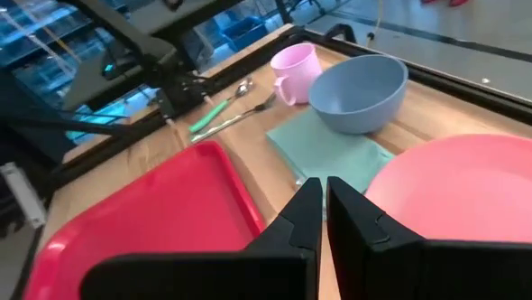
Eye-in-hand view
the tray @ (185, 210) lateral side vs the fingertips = left
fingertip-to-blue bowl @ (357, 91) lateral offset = right by 9.7 centimeters
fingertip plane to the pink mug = 42.2 centimeters
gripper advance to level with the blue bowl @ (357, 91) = 39.8 centimeters
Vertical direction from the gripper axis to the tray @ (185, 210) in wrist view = down
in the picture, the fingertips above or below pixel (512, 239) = above
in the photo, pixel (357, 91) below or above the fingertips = above
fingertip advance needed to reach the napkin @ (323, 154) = 30.7 centimeters
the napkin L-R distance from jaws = right by 3.3 centimeters
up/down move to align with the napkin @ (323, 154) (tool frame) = down by 12.0 centimeters
